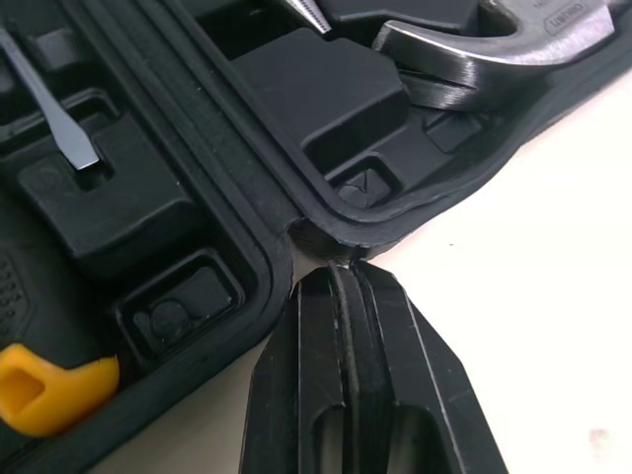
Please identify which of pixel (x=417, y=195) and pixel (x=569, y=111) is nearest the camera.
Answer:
pixel (x=417, y=195)
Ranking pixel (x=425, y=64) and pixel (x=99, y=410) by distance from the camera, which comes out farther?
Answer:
pixel (x=425, y=64)
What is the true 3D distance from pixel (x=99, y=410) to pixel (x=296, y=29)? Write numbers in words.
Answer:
eleven centimetres
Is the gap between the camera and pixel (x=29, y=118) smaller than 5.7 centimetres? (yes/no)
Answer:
no
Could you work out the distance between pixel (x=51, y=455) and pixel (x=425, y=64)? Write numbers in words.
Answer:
thirteen centimetres
